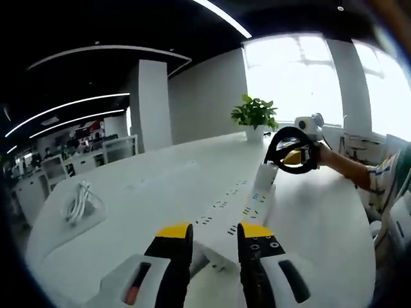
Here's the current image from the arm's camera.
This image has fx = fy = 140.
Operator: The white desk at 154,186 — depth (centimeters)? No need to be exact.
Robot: Looks like 37cm.
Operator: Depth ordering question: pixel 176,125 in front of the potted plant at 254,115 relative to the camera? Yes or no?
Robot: no
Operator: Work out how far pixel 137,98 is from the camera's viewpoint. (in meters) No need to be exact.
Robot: Pixel 137,98 sits about 2.28m away.
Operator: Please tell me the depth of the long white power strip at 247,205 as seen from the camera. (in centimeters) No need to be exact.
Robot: 20cm from the camera.
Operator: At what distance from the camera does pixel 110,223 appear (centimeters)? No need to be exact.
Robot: It's roughly 20cm from the lens.
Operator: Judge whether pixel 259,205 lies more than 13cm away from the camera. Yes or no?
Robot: yes
